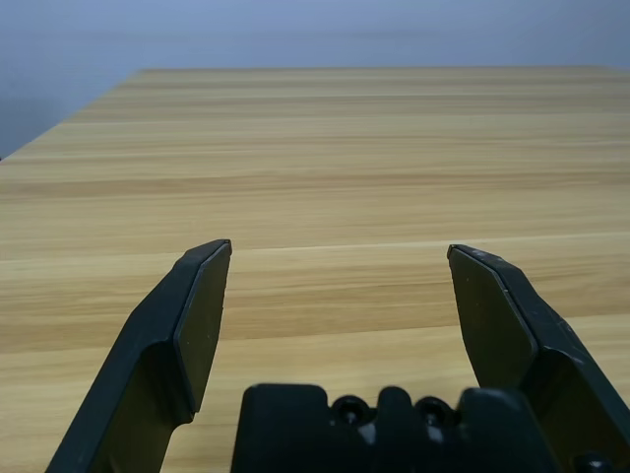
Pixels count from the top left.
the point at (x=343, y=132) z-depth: 0.536 meters
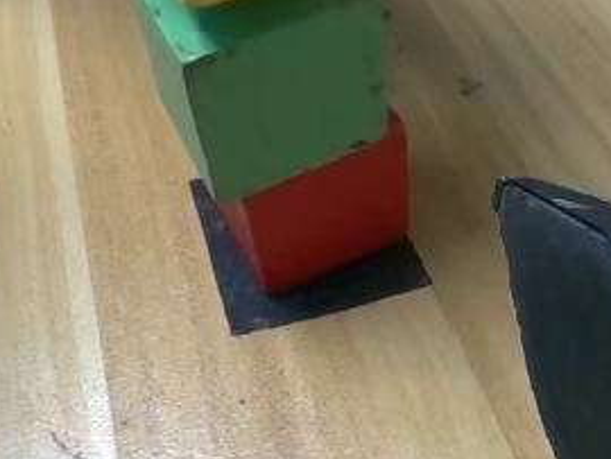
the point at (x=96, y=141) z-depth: 0.261 meters
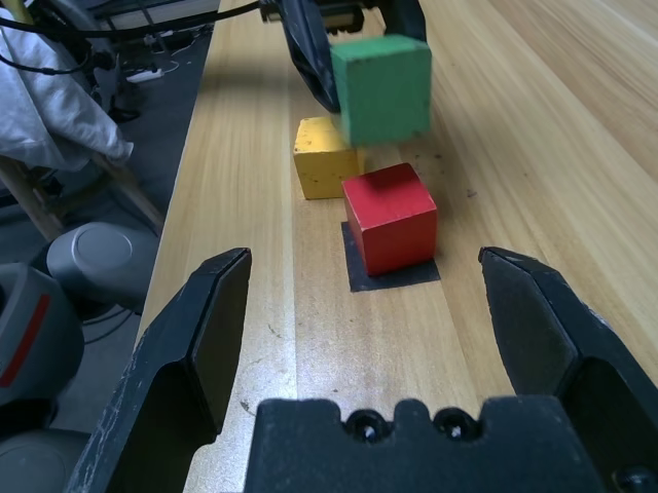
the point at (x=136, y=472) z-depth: 0.067 meters
